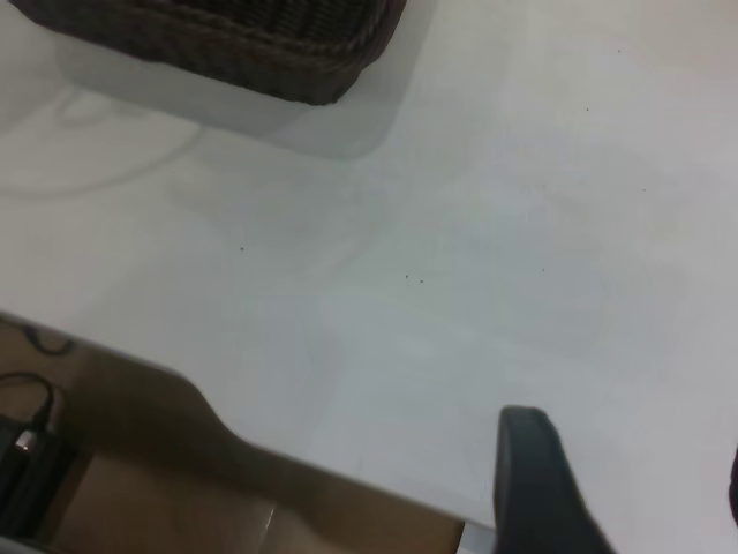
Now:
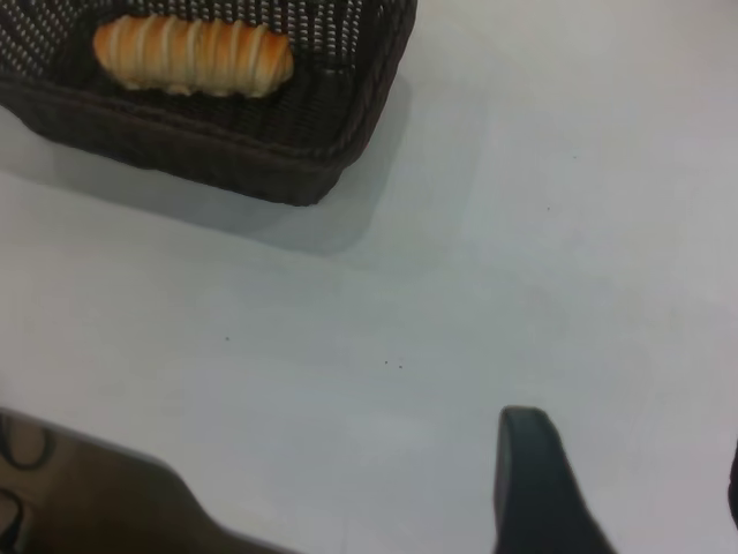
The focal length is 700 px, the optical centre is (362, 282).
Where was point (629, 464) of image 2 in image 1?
[652, 382]
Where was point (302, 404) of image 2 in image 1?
[319, 317]
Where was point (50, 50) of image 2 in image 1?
out of view
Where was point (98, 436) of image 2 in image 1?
[114, 346]
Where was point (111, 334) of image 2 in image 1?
[122, 241]
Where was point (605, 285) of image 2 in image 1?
[641, 194]
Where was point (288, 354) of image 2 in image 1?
[305, 265]
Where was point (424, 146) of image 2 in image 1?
[453, 36]
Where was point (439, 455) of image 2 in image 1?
[458, 370]
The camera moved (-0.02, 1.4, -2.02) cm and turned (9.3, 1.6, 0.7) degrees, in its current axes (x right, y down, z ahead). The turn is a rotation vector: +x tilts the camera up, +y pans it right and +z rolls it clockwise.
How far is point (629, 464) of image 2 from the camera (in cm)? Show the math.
Match in image 1: (652, 382)
Lens distortion: small
With the camera's turn undone = (652, 382) rotated by (-9.3, -1.6, -0.7) degrees = (641, 496)
Disparity in y = 496 - 464 = 32 px
Pixels from centre = 496 - 282 = 214 px
Depth = (focal length * move down - pixels from centre * move ahead) / disparity = (700 * 1.4 - 214 * (-2.02)) / 32 = (980 - (-432.28)) / 32 = 1412.28 / 32 = 44.1 cm
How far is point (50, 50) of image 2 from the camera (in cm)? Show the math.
Match in image 1: out of view, so can't triangulate
Estimated depth ≈ 53.1 cm
